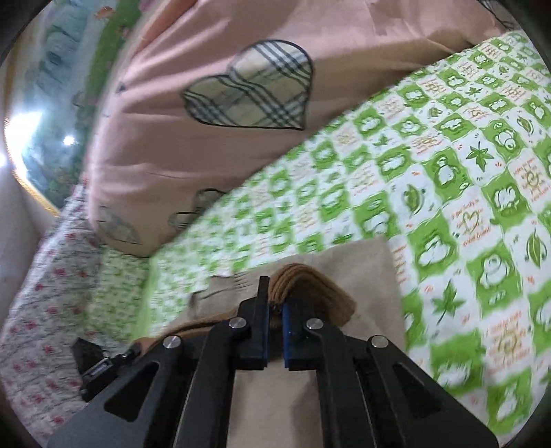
Question: distance camera the spot at (x=152, y=222)
[centimetres]
Answer: 51.3 cm

Question: distance camera the spot at (x=169, y=91)
[centimetres]
Answer: 26.5 cm

Question: distance camera the spot at (x=365, y=210)
[centimetres]
Answer: 18.3 cm

Question: distance camera the spot at (x=281, y=121)
[centimetres]
Answer: 30.6 cm

Question: distance camera the spot at (x=437, y=133)
[centimetres]
Answer: 14.8 cm

Question: distance camera the spot at (x=396, y=233)
[centimetres]
Answer: 15.7 cm

Question: What depth would a depth sensor at the camera report for the spot at (x=179, y=274)? [centimetres]
Answer: 45.0 cm

